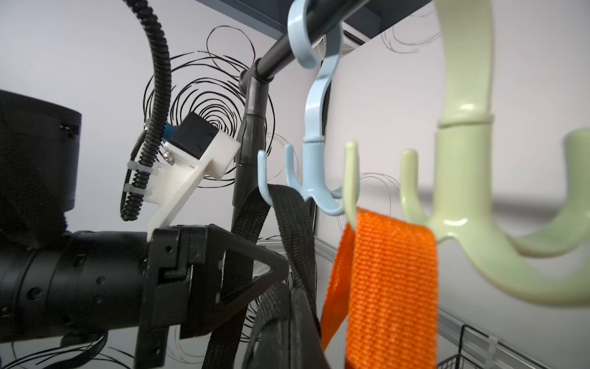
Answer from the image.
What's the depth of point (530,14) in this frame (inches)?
approximately 10.9 in
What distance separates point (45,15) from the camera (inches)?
approximately 14.7 in
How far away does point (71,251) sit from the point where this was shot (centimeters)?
approximately 11.5 cm
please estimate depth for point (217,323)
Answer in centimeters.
approximately 13.5 cm
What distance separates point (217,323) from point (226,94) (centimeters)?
approximately 51.0 cm
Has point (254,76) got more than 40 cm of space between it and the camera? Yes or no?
no
